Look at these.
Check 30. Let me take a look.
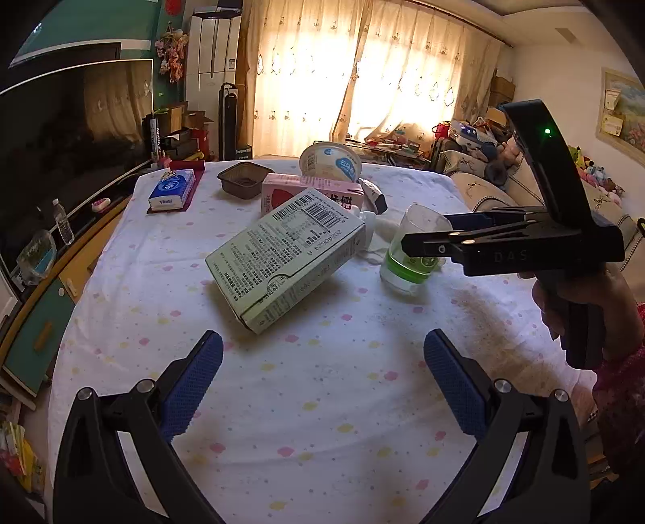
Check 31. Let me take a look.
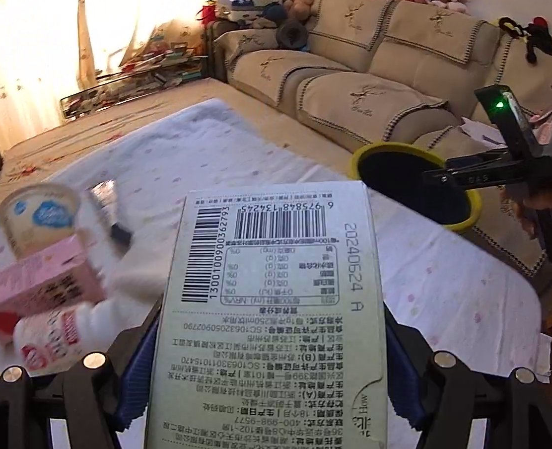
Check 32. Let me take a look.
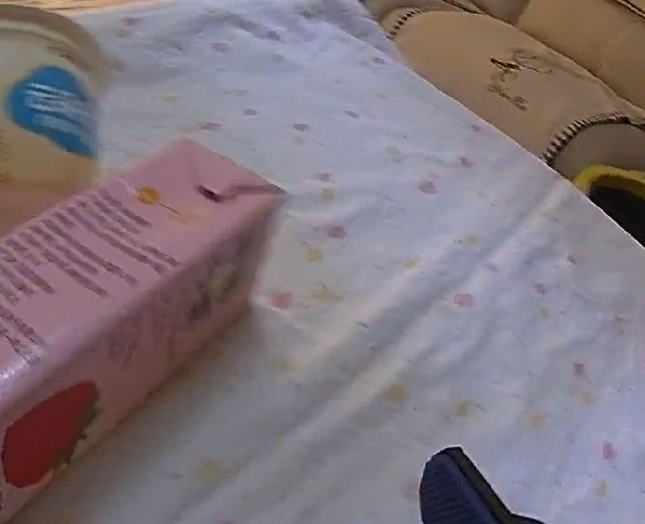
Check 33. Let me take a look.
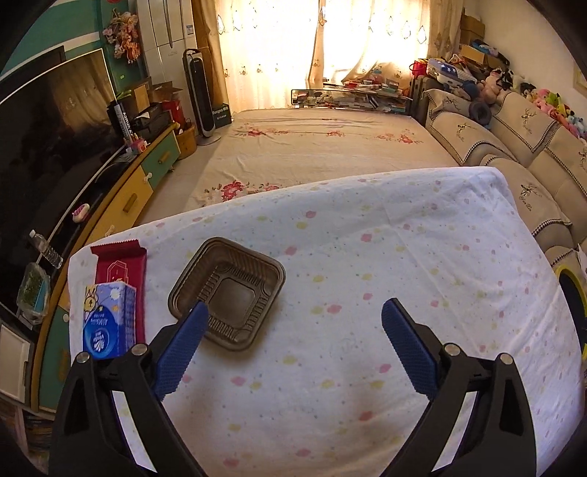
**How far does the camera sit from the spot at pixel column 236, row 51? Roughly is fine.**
~1686 millimetres

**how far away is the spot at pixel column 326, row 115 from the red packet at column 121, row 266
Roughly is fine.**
~2008 millimetres

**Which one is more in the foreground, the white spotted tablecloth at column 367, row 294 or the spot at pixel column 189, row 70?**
the white spotted tablecloth at column 367, row 294

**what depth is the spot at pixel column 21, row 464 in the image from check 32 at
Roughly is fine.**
~111 millimetres

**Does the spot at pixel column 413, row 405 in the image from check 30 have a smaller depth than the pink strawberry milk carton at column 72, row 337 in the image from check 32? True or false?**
false

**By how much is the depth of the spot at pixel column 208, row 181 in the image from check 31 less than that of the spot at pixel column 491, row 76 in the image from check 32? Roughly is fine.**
942 millimetres

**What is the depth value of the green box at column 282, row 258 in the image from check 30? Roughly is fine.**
~179 millimetres

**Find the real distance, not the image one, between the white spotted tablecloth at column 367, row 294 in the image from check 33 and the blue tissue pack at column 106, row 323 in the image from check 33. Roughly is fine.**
~209 millimetres

